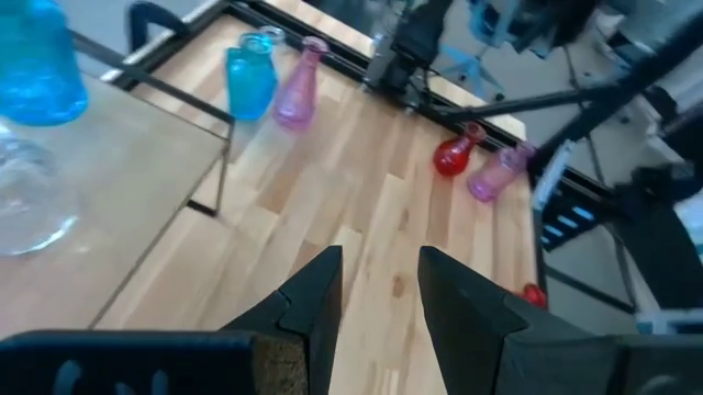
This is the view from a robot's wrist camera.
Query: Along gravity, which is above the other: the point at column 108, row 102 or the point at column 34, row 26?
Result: the point at column 34, row 26
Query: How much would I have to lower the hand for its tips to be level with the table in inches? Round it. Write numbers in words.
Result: thirteen inches
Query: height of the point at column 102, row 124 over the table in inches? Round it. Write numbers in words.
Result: six inches
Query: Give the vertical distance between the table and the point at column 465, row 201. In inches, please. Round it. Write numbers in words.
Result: zero inches
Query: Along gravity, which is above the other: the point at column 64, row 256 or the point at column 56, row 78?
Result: the point at column 56, row 78
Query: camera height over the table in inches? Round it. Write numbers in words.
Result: seventeen inches
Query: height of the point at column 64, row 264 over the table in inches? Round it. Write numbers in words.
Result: six inches
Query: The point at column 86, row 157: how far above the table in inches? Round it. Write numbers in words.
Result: six inches
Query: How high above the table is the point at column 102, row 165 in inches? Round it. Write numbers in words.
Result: six inches
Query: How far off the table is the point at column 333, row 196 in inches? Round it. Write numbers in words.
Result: zero inches
